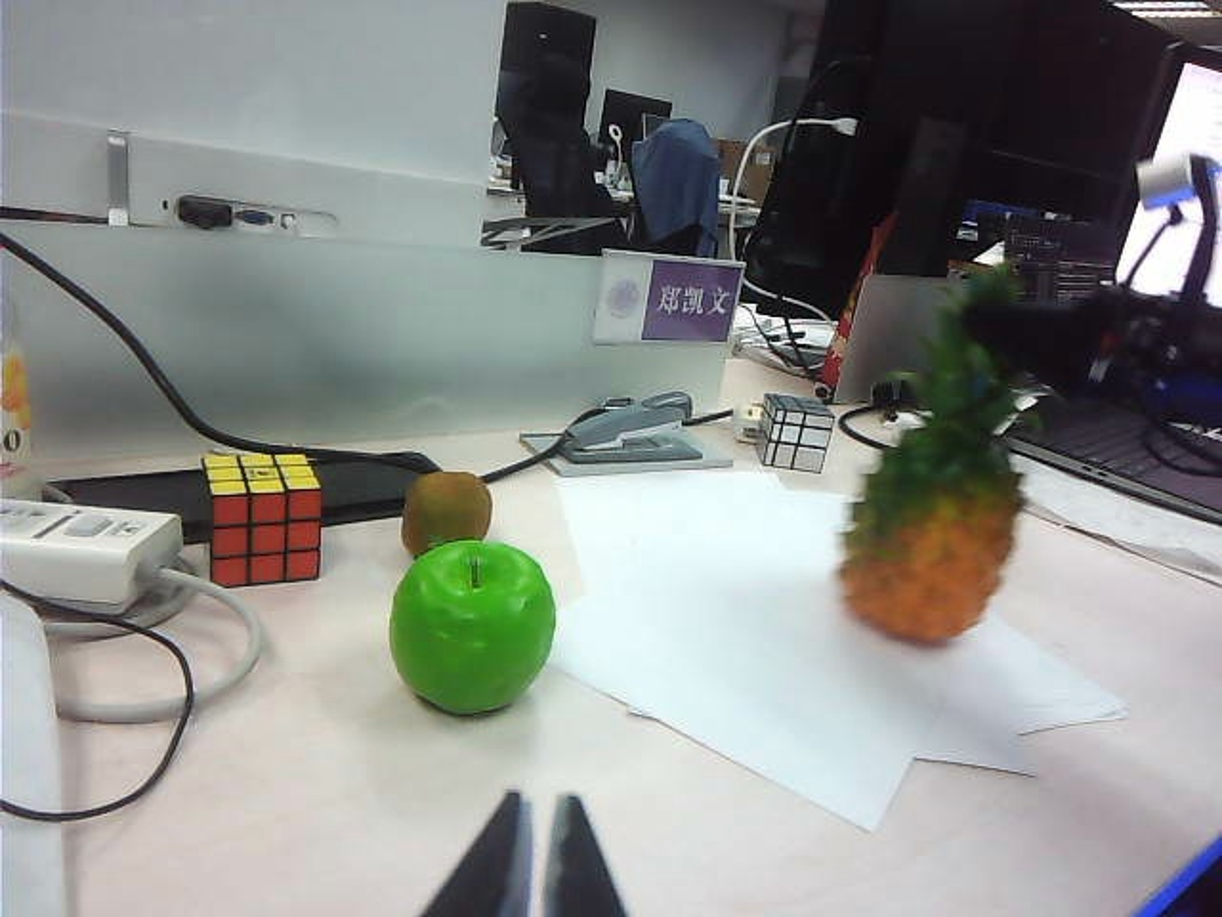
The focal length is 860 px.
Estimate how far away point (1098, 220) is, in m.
1.416
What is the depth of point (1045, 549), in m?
0.722
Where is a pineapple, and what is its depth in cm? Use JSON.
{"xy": [930, 535], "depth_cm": 49.9}
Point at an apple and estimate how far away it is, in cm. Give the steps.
Pixel: (472, 616)
Edges: (459, 714), (483, 543)
Apparent size = sqrt((483 - 459)^2 + (714 - 543)^2) = 173 px
Physical size: about 7.9 cm
Distance = focal length * physical size / apparent size = 860 * 7.9 / 173 = 39.3 cm
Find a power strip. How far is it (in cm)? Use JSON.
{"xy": [65, 553], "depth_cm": 41.1}
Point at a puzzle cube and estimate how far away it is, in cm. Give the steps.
Pixel: (264, 495)
Edges: (260, 455), (269, 581)
Apparent size = sqrt((269 - 260)^2 + (581 - 455)^2) = 126 px
Physical size: about 7.4 cm
Distance = focal length * physical size / apparent size = 860 * 7.4 / 126 = 50.5 cm
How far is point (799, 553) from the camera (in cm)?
63.9
